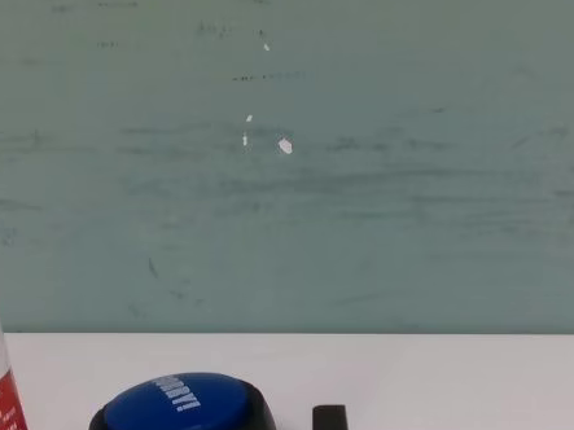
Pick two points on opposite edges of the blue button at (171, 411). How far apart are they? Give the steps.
Real span ≈ 6.2 cm
Edge pixels: (106, 424), (246, 398)
Span in pixels = sqrt((246 - 106)^2 + (424 - 398)^2) = 142 px
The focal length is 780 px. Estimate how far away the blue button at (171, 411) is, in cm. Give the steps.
Distance from the camera = focal length * real span / span in pixels = 780 * 6.2 / 142 = 34.1 cm
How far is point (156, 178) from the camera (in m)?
0.517
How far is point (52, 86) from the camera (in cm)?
51.4
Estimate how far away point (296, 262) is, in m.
0.510
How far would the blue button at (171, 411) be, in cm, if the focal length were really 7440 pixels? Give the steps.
Distance from the camera = focal length * real span / span in pixels = 7440 * 6.2 / 142 = 324.8 cm
